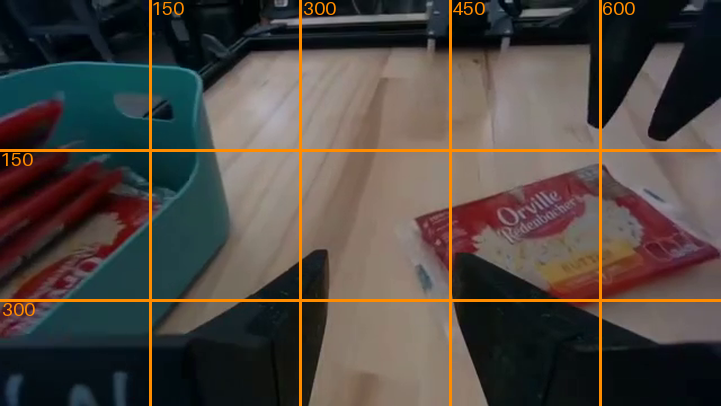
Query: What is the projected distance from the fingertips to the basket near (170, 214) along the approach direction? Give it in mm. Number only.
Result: 97
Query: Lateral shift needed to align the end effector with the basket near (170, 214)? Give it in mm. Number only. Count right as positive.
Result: -121
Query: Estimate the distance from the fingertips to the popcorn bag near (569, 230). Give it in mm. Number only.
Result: 198
